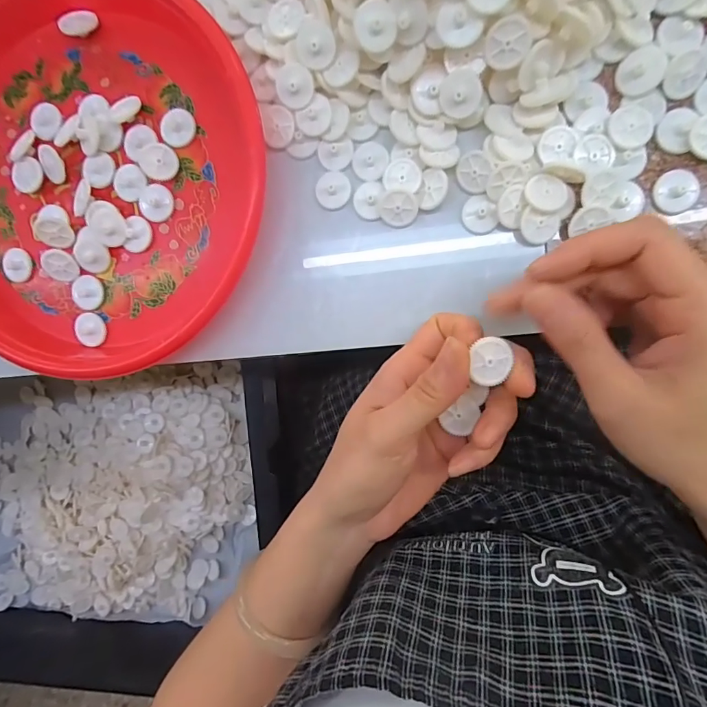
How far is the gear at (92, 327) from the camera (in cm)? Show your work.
Edges: (90, 312), (90, 347)
True size ≈ 2.3 cm
Size in the image = 347 − 312 = 35 px
Focal length ≈ 440 px
Depth = focal length × true size / size in the image = 440 × 2.3 / 35 = 28.9 cm
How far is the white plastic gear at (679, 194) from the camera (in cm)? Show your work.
Edges: (651, 192), (700, 192)
True size ≈ 2.5 cm
Size in the image = 700 − 651 = 49 px
Depth = focal length × true size / size in the image = 440 × 2.5 / 49 = 22.4 cm
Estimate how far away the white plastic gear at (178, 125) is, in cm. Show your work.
Edges: (178, 108), (178, 148)
True size ≈ 2.4 cm
Size in the image = 148 − 108 = 40 px
Depth = focal length × true size / size in the image = 440 × 2.4 / 40 = 26.4 cm
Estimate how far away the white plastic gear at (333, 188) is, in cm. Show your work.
Edges: (333, 171), (333, 210)
True size ≈ 2.3 cm
Size in the image = 210 − 171 = 39 px
Depth = focal length × true size / size in the image = 440 × 2.3 / 39 = 25.9 cm
